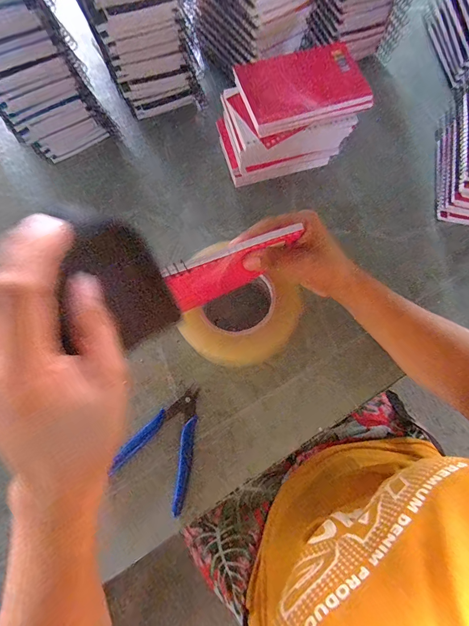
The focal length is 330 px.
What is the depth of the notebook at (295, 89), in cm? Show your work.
Edges: (243, 102), (360, 71)
Actual size ≈ 13.2 cm
Size in the image = sqrt((360 - 243)^2 + (102 - 71)^2) = 121 px
Depth = focal length * actual size / size in the image = 330 * 13.2 / 121 = 36.0 cm
